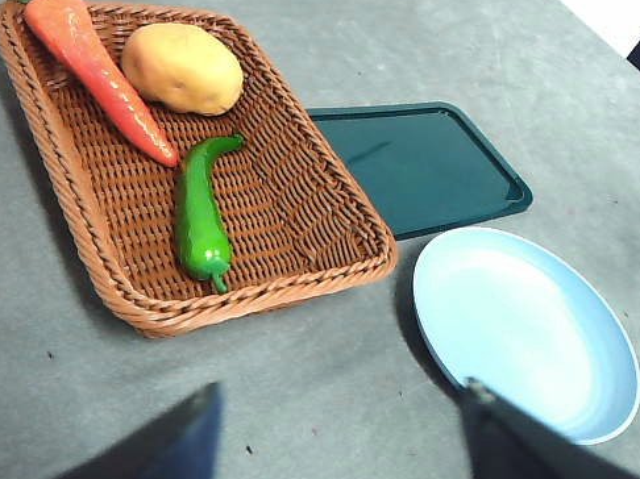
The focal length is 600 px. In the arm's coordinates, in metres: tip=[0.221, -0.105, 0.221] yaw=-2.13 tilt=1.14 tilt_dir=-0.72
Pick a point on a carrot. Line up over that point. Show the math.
Carrot: pixel (57, 13)
Spot straight below the gripper: below the picture
Gap right in the picture ≈ -0.160 m
Gap up in the picture ≈ 0.331 m
Picture right, in the arm's axes = (cos(yaw), sin(yaw)) = (cos(-2.13), sin(-2.13)) = (-0.531, -0.848)
Picture up, in the arm's axes = (-sin(yaw), cos(yaw)) = (0.848, -0.531)
Move = gap right × picture right + gap up × picture up = -0.160 × (-0.531, -0.848) + 0.331 × (0.848, -0.531) = (0.366, -0.040) m
Target = tip + move = (0.221, -0.105) + (0.366, -0.040) = (0.587, -0.145) m
Length of the move = √(0.366² + (-0.040)²) = 0.368 m
Lined up before moving (within 0.02 m)? 0.368 ≥ 0.02, so no
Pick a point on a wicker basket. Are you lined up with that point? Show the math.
Wicker basket: pixel (308, 234)
Spot straight below the gripper: below the picture
Gap right in the picture ≈ 0.036 m
Gap up in the picture ≈ 0.254 m
Picture right, in the arm's axes = (cos(yaw), sin(yaw)) = (cos(-2.13), sin(-2.13)) = (-0.531, -0.848)
Picture up, in the arm's axes = (-sin(yaw), cos(yaw)) = (0.848, -0.531)
Move = gap right × picture right + gap up × picture up = 0.036 × (-0.531, -0.848) + 0.254 × (0.848, -0.531) = (0.196, -0.165) m
Target = tip + move = (0.221, -0.105) + (0.196, -0.165) = (0.417, -0.270) m
Length of the move = √(0.196² + (-0.165)²) = 0.256 m
Lined up (within 0.02 m)? 0.256 ≥ 0.02, so no
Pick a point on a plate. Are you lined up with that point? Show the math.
Plate: pixel (512, 320)
Spot straight below the gripper: below the picture
Gap right in the picture ≈ 0.220 m
Gap up in the picture ≈ 0.242 m
Picture right, in the arm's axes = (cos(yaw), sin(yaw)) = (cos(-2.13), sin(-2.13)) = (-0.531, -0.848)
Picture up, in the arm's axes = (-sin(yaw), cos(yaw)) = (0.848, -0.531)
Move = gap right × picture right + gap up × picture up = 0.220 × (-0.531, -0.848) + 0.242 × (0.848, -0.531) = (0.088, -0.315) m
Target = tip + move = (0.221, -0.105) + (0.088, -0.315) = (0.309, -0.420) m
Length of the move = √(0.088² + (-0.315)²) = 0.327 m
Lined up (within 0.02 m)? 0.327 ≥ 0.02, so no
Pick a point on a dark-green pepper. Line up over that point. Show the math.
Dark-green pepper: pixel (206, 252)
Spot straight below the gripper: below the picture
Gap right in the picture ≈ -0.033 m
Gap up in the picture ≈ 0.194 m
Picture right, in the arm's axes = (cos(yaw), sin(yaw)) = (cos(-2.13), sin(-2.13)) = (-0.531, -0.848)
Picture up, in the arm's axes = (-sin(yaw), cos(yaw)) = (0.848, -0.531)
Move = gap right × picture right + gap up × picture up = -0.033 × (-0.531, -0.848) + 0.194 × (0.848, -0.531) = (0.182, -0.075) m
Target = tip + move = (0.221, -0.105) + (0.182, -0.075) = (0.403, -0.180) m
Length of the move = √(0.182² + (-0.075)²) = 0.197 m
Lined up before moving (within 0.02 m)? 0.197 ≥ 0.02, so no
